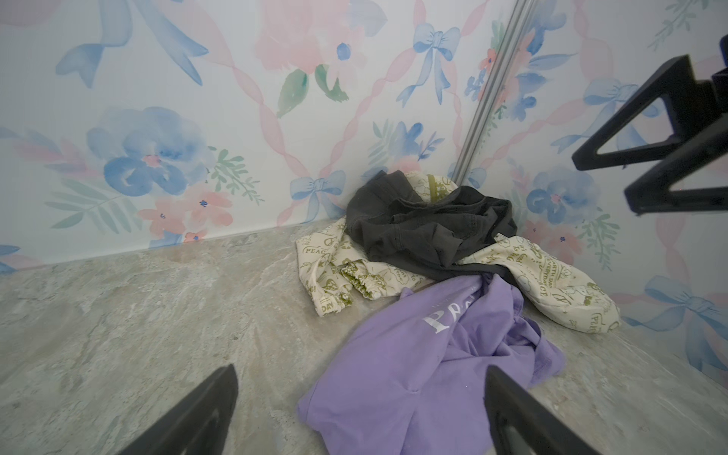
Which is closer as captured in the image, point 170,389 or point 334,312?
point 170,389

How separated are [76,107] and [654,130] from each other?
97.6cm

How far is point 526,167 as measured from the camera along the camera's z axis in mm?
704

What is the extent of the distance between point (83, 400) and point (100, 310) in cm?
11.8

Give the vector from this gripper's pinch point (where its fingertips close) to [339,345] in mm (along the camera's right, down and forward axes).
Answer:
(-26, 100, 275)

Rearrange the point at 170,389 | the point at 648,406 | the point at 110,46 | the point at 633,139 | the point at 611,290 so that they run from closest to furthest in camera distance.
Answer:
the point at 170,389, the point at 110,46, the point at 648,406, the point at 633,139, the point at 611,290

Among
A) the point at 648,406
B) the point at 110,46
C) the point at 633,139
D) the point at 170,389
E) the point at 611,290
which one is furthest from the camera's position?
the point at 611,290

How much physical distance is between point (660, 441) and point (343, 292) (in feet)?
1.54

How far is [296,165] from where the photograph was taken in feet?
1.81

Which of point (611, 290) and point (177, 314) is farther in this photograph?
point (611, 290)

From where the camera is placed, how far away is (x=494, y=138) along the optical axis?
2.508ft

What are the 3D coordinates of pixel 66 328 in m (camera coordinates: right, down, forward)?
(-0.361, 0.109, 0.315)

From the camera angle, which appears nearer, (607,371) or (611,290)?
(607,371)

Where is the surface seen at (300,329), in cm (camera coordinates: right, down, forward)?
(-8.6, 13.2, 37.6)

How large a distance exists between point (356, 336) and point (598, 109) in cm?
69.7

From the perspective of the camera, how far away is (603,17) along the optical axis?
54.1 cm

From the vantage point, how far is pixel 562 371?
1.319 feet

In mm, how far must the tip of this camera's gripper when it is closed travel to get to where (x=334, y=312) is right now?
301

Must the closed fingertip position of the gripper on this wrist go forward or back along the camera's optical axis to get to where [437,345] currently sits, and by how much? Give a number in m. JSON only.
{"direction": "forward", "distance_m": 0.225}

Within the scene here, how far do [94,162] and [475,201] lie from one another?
0.70 m

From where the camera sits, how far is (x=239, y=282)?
1.389 feet

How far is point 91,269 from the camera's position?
15.34 inches

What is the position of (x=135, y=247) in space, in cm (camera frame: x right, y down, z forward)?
(-39.8, 2.3, 45.5)

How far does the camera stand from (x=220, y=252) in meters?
0.47

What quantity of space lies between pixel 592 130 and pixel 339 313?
2.230 ft

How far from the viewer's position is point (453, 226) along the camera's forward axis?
1.643 ft

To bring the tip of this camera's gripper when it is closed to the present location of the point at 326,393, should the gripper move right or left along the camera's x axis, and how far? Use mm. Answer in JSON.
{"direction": "left", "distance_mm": 34}
